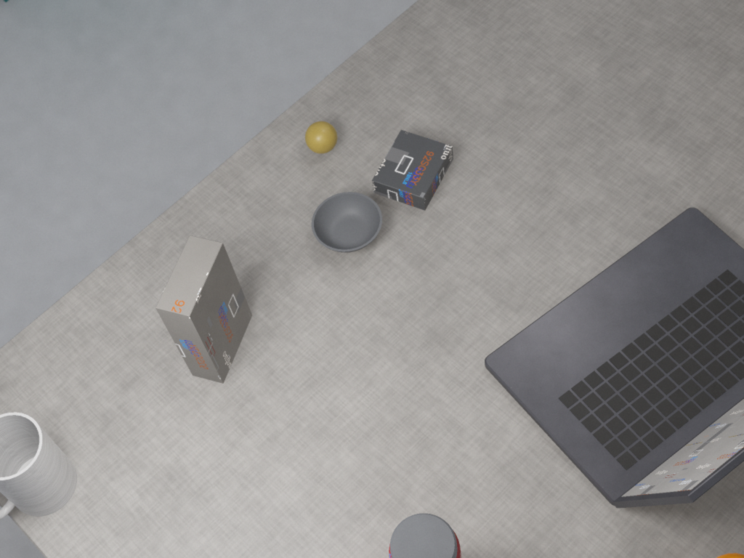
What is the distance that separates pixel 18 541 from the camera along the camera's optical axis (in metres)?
2.037

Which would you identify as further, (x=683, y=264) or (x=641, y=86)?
(x=641, y=86)

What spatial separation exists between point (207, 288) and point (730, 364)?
0.592 meters

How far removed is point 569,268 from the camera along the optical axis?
1405 millimetres

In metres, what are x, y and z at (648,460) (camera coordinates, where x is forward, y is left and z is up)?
(1.259, -0.301, -0.197)

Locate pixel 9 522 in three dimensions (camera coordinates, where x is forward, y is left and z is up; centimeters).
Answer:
(205.7, 64.5, -43.4)

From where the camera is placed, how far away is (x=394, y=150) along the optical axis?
1489 millimetres

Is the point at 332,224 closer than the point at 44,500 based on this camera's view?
No

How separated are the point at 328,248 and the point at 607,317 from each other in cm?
34.6

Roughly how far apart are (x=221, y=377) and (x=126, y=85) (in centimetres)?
136.3

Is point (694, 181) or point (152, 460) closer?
point (152, 460)

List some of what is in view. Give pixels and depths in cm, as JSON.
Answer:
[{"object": "bowl", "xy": [346, 221], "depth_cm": 147.0}, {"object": "box", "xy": [413, 169], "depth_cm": 147.0}]

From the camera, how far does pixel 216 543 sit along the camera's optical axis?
1276mm

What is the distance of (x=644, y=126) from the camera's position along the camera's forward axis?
1.502 metres

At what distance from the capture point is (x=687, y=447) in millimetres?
1233

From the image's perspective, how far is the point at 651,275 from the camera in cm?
137.5

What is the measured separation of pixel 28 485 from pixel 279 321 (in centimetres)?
35.1

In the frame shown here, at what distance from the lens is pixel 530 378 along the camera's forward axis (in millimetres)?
1323
